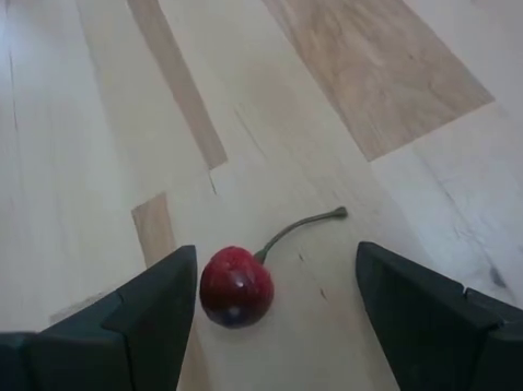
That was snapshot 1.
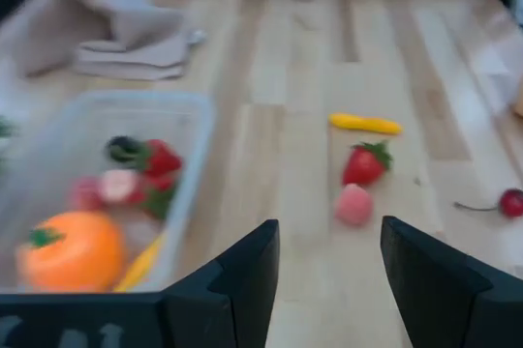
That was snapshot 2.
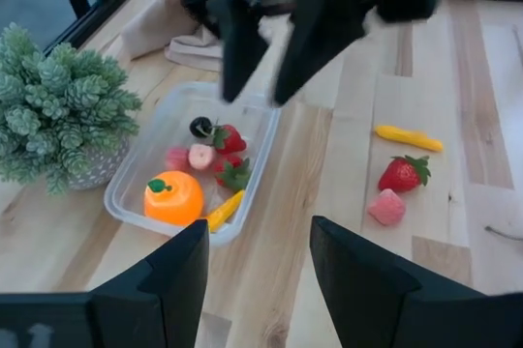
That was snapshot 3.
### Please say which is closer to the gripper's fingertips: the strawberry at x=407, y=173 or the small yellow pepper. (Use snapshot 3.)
The strawberry.

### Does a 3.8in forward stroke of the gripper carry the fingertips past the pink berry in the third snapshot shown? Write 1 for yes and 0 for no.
0

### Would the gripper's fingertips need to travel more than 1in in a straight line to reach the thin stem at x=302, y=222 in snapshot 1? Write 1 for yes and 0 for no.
0

